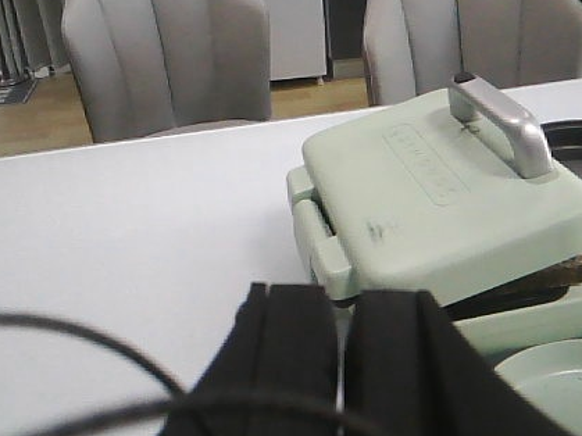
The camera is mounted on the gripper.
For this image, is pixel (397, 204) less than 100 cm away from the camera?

Yes.

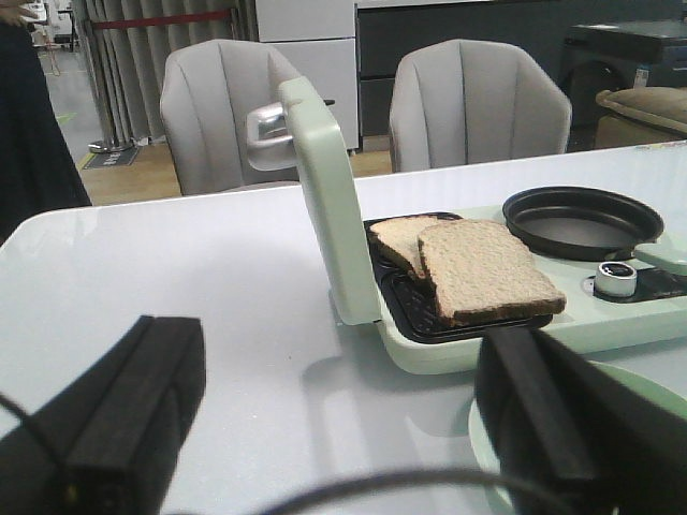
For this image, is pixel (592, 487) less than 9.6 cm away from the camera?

Yes.

